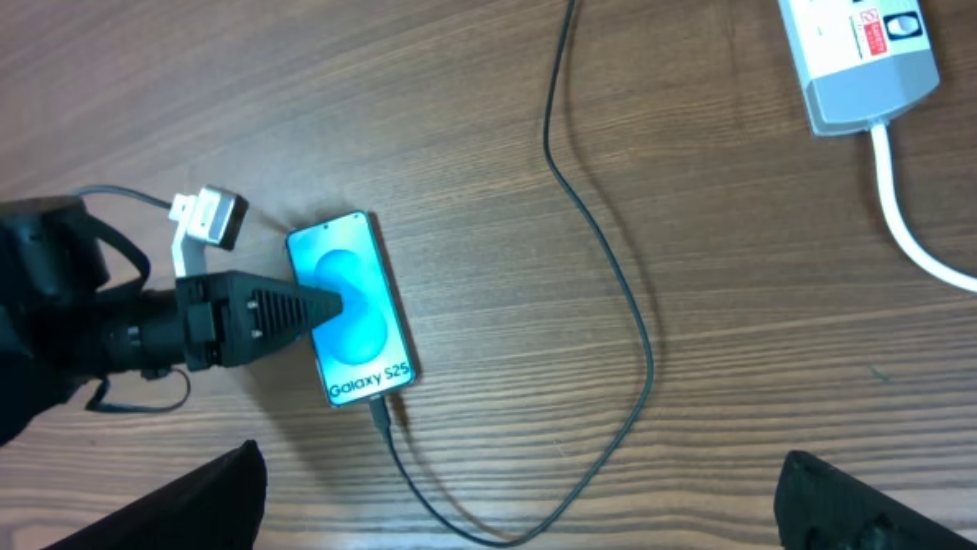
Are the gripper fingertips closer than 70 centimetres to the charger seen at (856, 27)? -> yes
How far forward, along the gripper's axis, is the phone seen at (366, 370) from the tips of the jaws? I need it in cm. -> ~27.5 centimetres
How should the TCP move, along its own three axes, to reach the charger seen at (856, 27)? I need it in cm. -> 19.3 centimetres right, 7.8 centimetres up, 27.0 centimetres forward
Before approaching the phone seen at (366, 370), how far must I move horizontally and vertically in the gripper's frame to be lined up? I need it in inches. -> 4.8 inches left, 6.4 inches down
